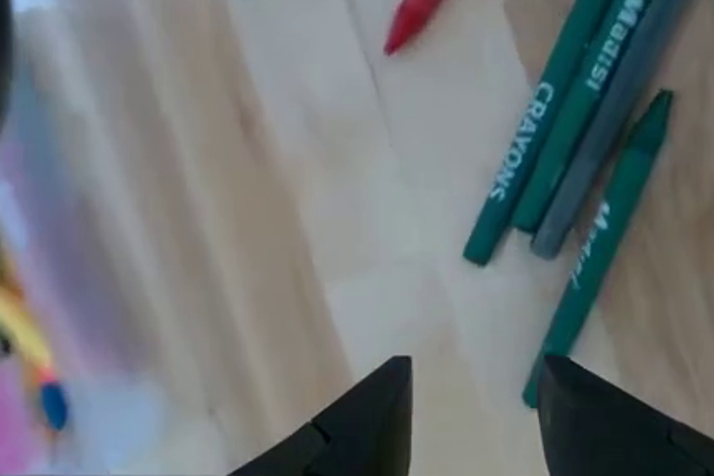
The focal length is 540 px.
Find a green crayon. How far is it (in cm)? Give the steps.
Position in the image: (635, 161)
Endpoints: (530, 407), (666, 91)
Size in pixels = sqrt((666 - 530)**2 + (407 - 91)**2) = 344 px
True size ~ 8.8 cm
Depth = focal length * true size / size in pixels = 540 * 8.8 / 344 = 13.8 cm
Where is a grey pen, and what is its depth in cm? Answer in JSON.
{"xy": [632, 81], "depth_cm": 12.4}
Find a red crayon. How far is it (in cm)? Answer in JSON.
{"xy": [412, 12], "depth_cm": 14.5}
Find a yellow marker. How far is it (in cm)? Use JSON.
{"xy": [0, 304], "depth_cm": 24.2}
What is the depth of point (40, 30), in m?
0.221
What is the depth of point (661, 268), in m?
0.134
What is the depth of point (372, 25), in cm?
15.5
